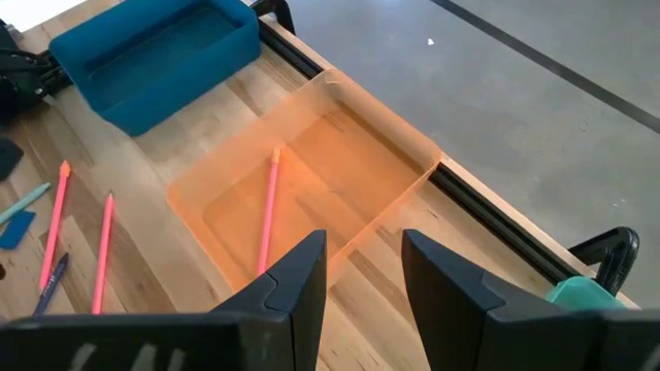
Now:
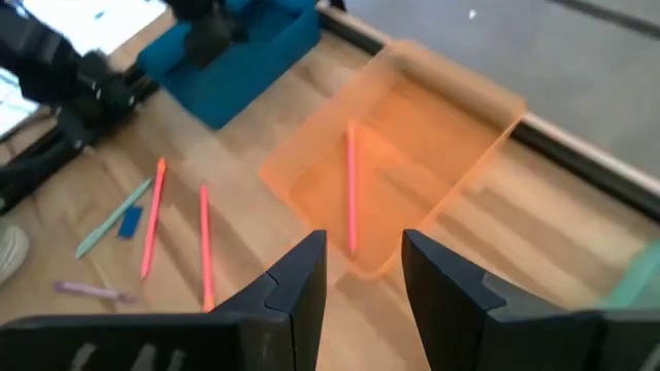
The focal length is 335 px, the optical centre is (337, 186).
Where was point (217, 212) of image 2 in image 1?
[119, 227]
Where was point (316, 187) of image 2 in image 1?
[232, 210]
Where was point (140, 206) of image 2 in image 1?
[32, 213]
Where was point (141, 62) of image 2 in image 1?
[54, 50]
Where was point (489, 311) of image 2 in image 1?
on the gripper
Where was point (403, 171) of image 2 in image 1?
[323, 203]
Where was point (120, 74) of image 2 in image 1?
[32, 58]
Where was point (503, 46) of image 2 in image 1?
[455, 79]
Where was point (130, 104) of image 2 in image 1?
[38, 94]
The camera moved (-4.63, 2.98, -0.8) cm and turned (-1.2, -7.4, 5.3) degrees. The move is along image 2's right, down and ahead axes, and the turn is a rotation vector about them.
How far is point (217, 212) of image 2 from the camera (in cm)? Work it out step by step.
In image 1: (119, 227)
Lens distortion: small
Without the rotation = (119, 227) rotated by (1.2, 7.4, -5.3) degrees = (180, 234)
Disparity in x = 180 − 217 = -37 px
Pixels from centre = 180 − 337 = -157 px
Depth = (focal length × move right − pixels from centre × move ahead) ÷ disparity = (335 × (-4.63) − (-157) × (-0.8)) ÷ (-37) = (-1551.05 − 125.6) ÷ (-37) = -1676.65 ÷ (-37) = 45.3 cm
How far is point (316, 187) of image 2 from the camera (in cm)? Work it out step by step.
In image 1: (232, 210)
Lens distortion: small
Without the rotation = (232, 210) rotated by (1.2, 7.4, -5.3) degrees = (280, 210)
Disparity in x = 280 − 316 = -36 px
Pixels from centre = 280 − 337 = -57 px
Depth = (focal length × move right − pixels from centre × move ahead) ÷ disparity = (335 × (-4.63) − (-57) × (-0.8)) ÷ (-36) = (-1551.05 − 45.6) ÷ (-36) = -1596.65 ÷ (-36) = 44.4 cm
